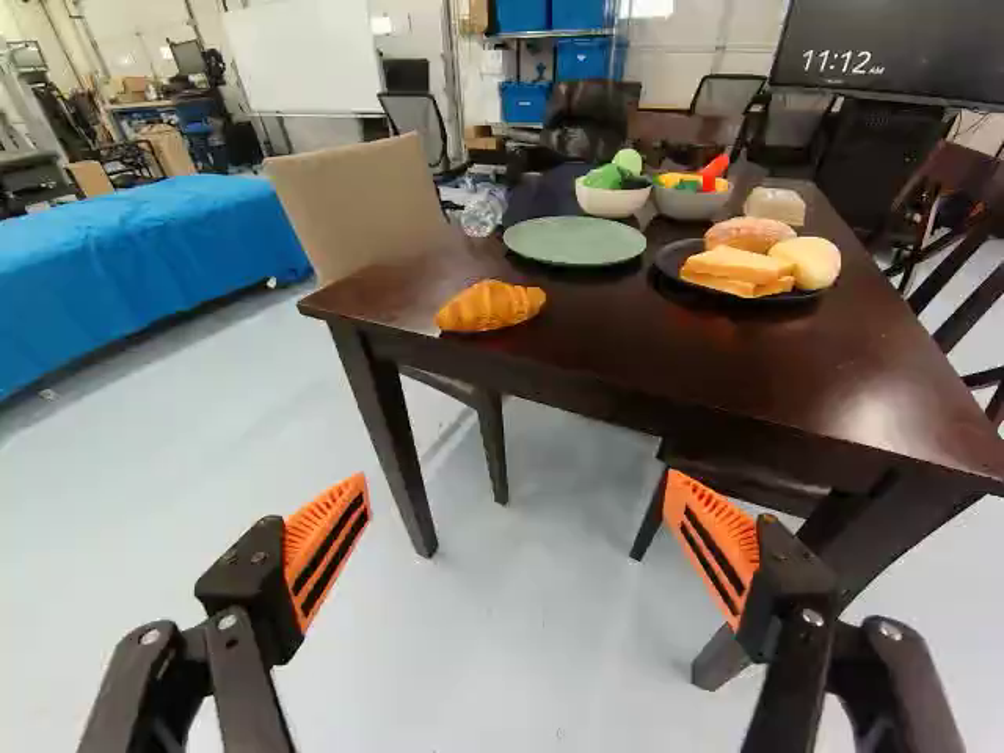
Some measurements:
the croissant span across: 2.5 inches.
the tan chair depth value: 37.0 inches.
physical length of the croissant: 5.0 inches.
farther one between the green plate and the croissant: The green plate.
